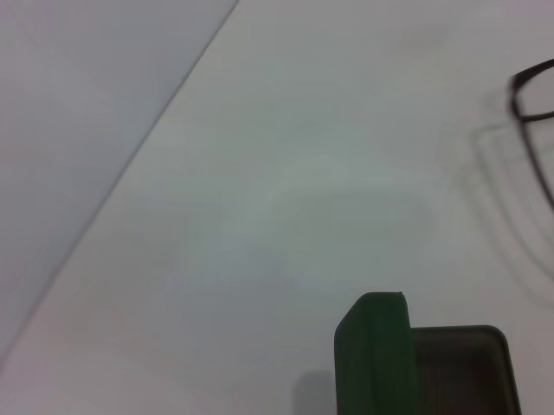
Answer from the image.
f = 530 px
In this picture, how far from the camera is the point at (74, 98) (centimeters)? The point at (74, 98) sits about 34.8 centimeters away.
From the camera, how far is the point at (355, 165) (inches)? The depth is 15.0 inches.
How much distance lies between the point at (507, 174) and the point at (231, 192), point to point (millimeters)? Around 191 millimeters.
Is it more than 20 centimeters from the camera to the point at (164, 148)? Yes
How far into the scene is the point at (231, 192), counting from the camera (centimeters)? About 39.1 centimeters.
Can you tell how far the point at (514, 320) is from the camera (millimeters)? Depth: 303 millimeters.
